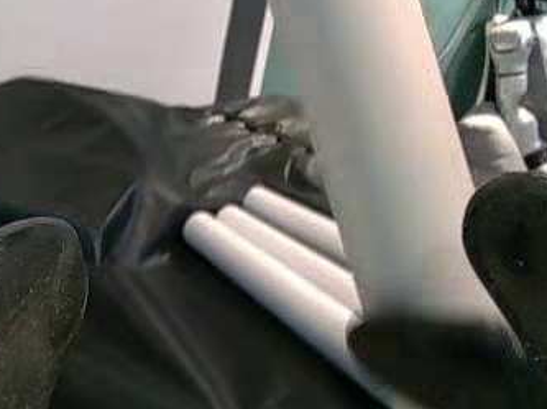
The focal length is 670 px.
Question: How far back from the lens is the spot at [434, 61] in metres? Just the number.
Answer: 0.167

Question: For this image, determine the depth of the spot at [59, 23]. (in metres) Just the number.
Answer: 0.638

Question: The spot at [266, 66] further away than the spot at [312, 204]? Return a boolean.
Answer: True

Question: Please compare the spot at [40, 250] and the spot at [109, 260] and say which is nearer to the camera.
Answer: spot at [40, 250]

Question: Measure how far the spot at [40, 250] and the spot at [266, 66] are from each other. (in metres) Just the number.
Answer: 0.865

